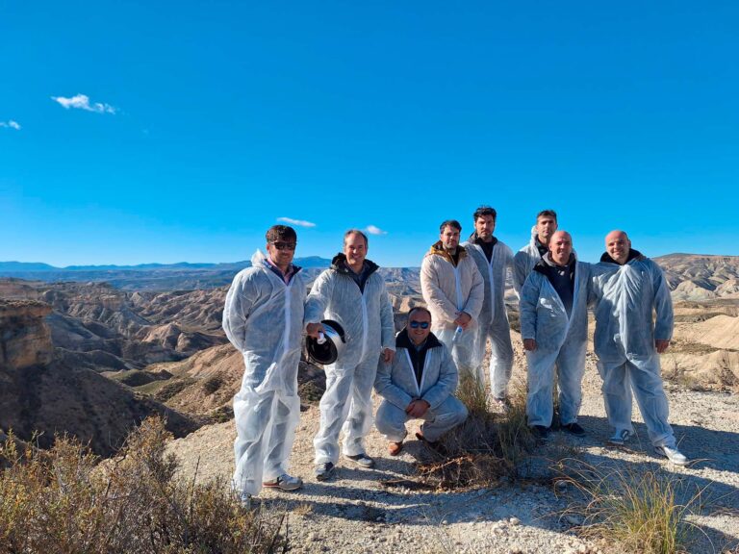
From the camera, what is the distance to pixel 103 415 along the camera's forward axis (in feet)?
70.4

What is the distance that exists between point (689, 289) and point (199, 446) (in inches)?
3105

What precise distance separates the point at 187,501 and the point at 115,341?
2182 inches

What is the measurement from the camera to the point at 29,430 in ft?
66.5

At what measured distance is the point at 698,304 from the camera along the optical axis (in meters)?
31.1

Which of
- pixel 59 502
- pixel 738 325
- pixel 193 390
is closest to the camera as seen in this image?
pixel 59 502

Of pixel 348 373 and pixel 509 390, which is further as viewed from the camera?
pixel 509 390

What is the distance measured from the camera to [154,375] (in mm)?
33938

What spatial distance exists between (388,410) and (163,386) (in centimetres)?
2995

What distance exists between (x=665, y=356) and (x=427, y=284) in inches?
423

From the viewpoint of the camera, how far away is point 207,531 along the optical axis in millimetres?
2303

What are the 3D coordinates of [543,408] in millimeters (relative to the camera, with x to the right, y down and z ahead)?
(1851, 1400, 4559)

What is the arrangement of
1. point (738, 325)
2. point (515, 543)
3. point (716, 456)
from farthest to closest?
point (738, 325) > point (716, 456) > point (515, 543)

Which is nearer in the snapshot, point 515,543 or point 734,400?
point 515,543

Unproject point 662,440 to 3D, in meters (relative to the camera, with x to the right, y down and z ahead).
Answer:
(2.83, 1.57, 4.12)

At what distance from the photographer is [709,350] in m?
12.6

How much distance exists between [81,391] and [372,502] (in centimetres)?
2459

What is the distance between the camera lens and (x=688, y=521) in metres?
3.07

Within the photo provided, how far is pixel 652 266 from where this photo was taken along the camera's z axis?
13.8 ft

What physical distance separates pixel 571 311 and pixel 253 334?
10.2 ft

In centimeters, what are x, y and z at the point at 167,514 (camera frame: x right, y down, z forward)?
(-109, 128, 232)

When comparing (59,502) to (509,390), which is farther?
(509,390)

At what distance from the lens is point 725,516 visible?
3129 mm
